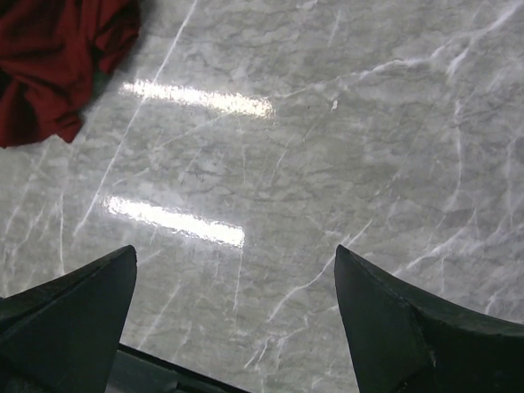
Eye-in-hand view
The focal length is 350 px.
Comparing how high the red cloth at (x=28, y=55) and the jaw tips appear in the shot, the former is higher.
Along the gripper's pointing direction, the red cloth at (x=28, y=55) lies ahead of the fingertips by 0.226 m.
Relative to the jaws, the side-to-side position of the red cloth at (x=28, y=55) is 0.194 m left.
